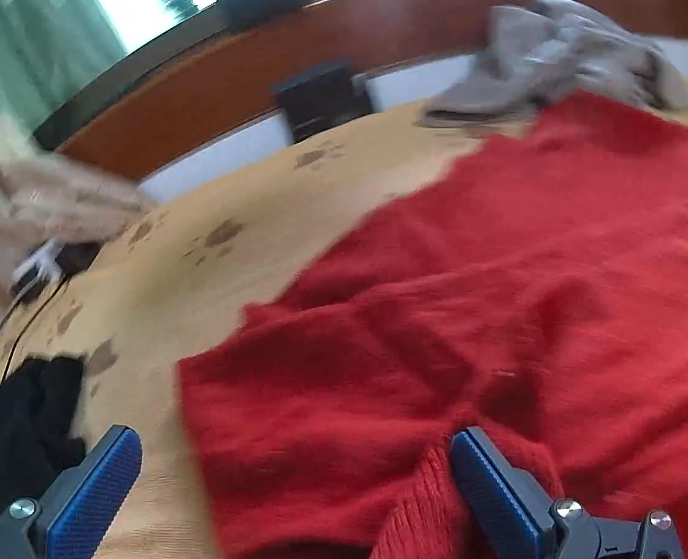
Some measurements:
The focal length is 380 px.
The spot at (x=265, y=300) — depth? approximately 0.239 m
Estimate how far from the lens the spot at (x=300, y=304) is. approximately 0.212 m
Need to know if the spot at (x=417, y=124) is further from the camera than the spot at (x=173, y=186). no
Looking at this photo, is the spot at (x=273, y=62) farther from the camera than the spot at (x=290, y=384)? yes
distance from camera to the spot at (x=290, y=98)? approximately 0.404 m
